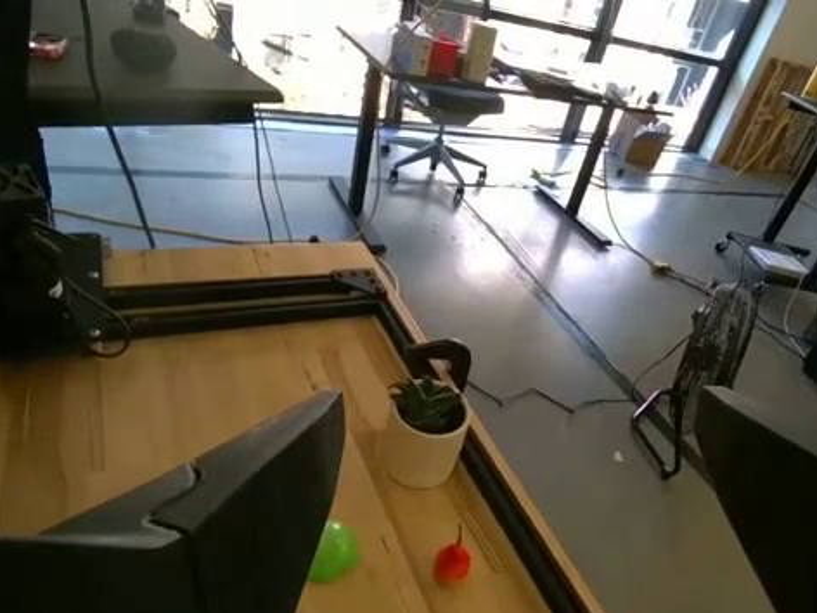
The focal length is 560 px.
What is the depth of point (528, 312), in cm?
249.1
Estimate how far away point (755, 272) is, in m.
3.306
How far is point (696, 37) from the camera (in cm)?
496.2
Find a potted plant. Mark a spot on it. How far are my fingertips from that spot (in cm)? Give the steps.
Where the fingertips would meet: pixel (532, 407), depth ≈ 10.9 cm
Potted plant: pixel (426, 423), depth ≈ 51.0 cm
Forward = object depth - fingertip depth = 51.0 - 10.9 = 40.1 cm
Right of the fingertips ≈ -5.7 cm
Down from the fingertips ≈ 8.3 cm
Distance = √(forward² + right² + down²) = √(40.1² + (-5.7)² + 8.3²) = 41.3 cm
